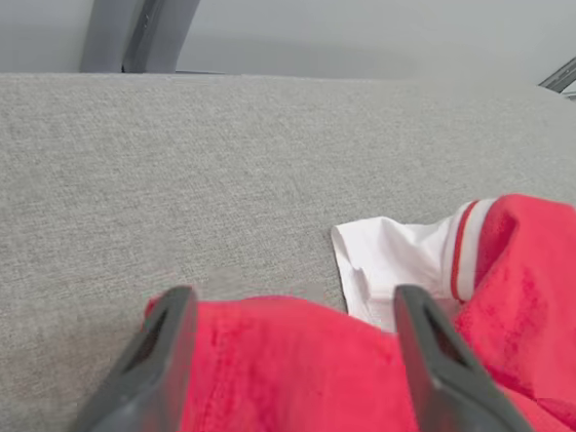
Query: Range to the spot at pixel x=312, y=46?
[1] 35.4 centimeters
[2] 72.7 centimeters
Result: [2]
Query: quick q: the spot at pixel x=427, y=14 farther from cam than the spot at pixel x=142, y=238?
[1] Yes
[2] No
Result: [1]
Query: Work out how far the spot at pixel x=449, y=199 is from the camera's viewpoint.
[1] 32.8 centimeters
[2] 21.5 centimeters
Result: [1]
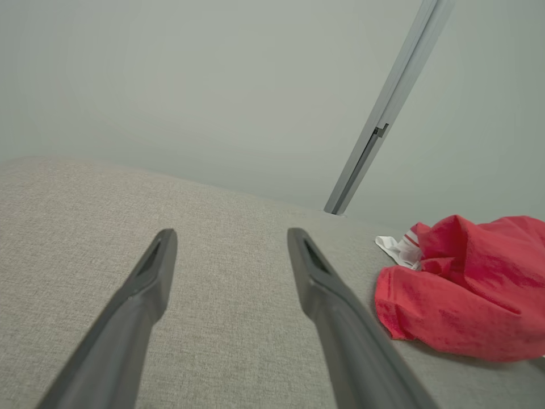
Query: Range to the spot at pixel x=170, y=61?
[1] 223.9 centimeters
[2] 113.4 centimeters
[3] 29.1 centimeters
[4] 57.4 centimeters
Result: [4]
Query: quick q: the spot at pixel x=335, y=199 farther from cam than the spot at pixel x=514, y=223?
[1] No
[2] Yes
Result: [2]
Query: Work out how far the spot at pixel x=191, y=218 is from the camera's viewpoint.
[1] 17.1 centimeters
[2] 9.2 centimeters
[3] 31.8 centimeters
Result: [3]
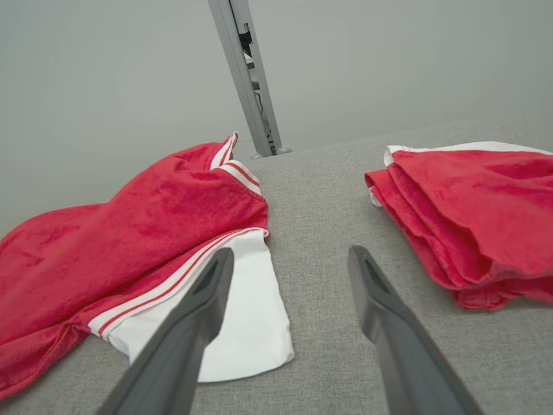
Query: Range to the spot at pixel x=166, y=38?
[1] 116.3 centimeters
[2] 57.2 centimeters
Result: [2]
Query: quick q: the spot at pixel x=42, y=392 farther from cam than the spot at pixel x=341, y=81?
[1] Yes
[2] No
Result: [2]
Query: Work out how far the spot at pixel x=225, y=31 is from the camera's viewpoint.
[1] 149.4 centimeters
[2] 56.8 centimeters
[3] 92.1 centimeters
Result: [2]
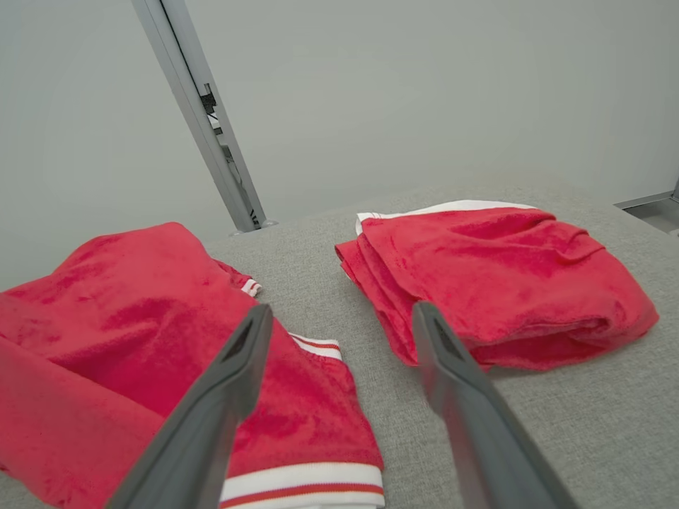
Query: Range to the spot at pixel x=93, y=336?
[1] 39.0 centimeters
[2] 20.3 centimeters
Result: [2]
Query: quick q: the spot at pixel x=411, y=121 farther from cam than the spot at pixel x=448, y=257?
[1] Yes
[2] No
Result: [1]
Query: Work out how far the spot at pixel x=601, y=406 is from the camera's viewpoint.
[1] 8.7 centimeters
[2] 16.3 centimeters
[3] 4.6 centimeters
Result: [2]
